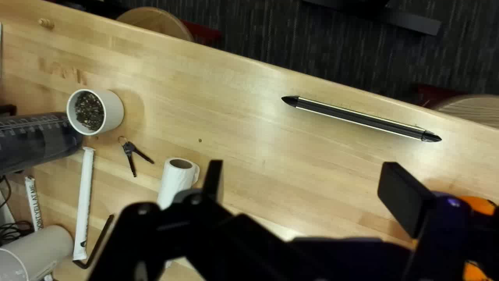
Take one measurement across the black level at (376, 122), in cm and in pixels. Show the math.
Physical size ≈ 23.4 cm
Edges: (281, 98), (441, 139)
Apparent size = √((441 − 281)² + (139 − 98)²) = 165 px
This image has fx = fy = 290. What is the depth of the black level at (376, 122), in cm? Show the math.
Depth = focal length × physical size / apparent size = 290 × 23.4 / 165 = 41.1 cm
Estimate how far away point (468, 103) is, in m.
0.688
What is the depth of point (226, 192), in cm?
53.4
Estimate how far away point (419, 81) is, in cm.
127.2
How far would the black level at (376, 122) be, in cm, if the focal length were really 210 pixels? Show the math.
Depth = focal length × physical size / apparent size = 210 × 23.4 / 165 = 29.8 cm
